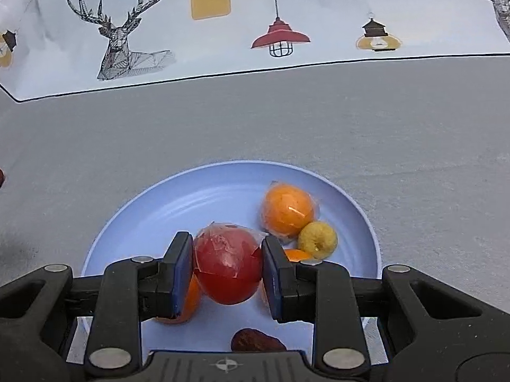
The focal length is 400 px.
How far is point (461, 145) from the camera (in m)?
0.330
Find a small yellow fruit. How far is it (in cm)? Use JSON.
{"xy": [318, 239], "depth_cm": 25.5}
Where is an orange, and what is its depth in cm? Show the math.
Pixel: (288, 208)
Endpoints: (264, 196), (306, 224)
Size in the image = sqrt((306 - 264)^2 + (224 - 196)^2) = 50 px
Physical size ≈ 3.5 cm
Depth = focal length * physical size / size in the image = 400 * 3.5 / 50 = 28.0 cm
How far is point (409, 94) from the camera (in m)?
0.410
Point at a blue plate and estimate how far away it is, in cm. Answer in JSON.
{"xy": [226, 191], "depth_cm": 32.7}
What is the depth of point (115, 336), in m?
0.064
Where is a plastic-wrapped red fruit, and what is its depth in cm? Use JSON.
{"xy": [226, 253], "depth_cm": 12.7}
